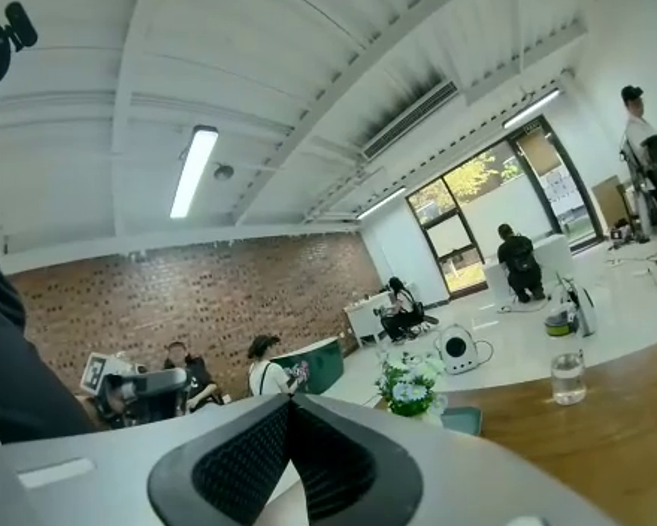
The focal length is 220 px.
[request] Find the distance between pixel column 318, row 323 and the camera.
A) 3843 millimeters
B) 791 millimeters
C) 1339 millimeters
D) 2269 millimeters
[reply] A
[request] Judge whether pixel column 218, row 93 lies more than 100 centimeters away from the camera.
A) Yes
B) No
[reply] A
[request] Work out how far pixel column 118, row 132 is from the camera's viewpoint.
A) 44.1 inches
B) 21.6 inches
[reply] A
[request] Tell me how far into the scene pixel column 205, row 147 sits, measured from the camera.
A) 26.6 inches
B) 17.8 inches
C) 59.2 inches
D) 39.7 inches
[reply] C
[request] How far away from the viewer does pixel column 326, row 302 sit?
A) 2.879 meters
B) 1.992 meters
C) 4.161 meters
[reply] C
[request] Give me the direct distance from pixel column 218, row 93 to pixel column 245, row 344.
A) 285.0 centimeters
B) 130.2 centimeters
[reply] A
